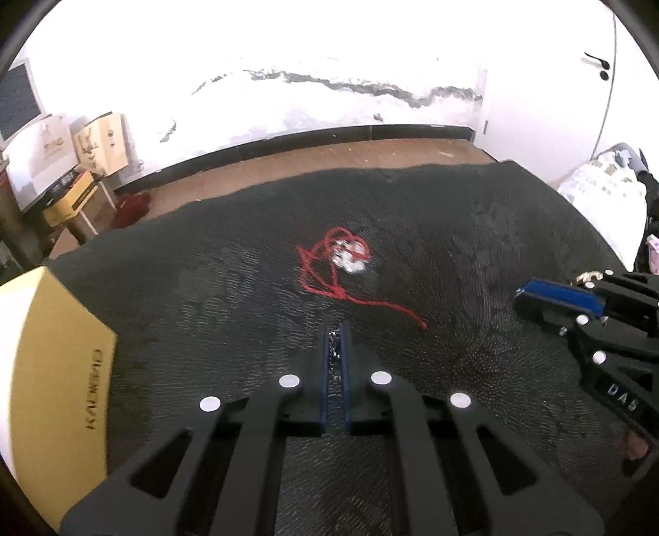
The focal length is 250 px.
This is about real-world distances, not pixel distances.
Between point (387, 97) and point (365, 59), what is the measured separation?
11.18 inches

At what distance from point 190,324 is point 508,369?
0.867ft

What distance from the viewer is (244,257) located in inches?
9.16

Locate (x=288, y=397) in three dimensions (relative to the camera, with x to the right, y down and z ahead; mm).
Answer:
(-14, 42, 73)

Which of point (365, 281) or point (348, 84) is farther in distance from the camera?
point (348, 84)

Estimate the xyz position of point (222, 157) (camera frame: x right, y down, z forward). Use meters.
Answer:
(-0.633, -0.636, 1.275)

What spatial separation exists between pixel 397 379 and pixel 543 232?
0.322 metres

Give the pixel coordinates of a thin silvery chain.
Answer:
(335, 351)

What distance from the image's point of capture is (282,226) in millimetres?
258

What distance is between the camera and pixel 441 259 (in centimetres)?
22.3

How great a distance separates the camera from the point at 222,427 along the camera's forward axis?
6.0 centimetres

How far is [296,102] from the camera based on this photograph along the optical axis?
3.823 feet

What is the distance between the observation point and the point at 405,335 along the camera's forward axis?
0.177m

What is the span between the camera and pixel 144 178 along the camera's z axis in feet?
3.851

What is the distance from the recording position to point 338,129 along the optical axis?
1.335 m

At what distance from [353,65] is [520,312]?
4.732 feet

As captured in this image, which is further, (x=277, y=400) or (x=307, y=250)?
(x=307, y=250)

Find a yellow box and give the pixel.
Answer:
(54, 371)

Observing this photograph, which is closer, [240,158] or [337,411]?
[337,411]
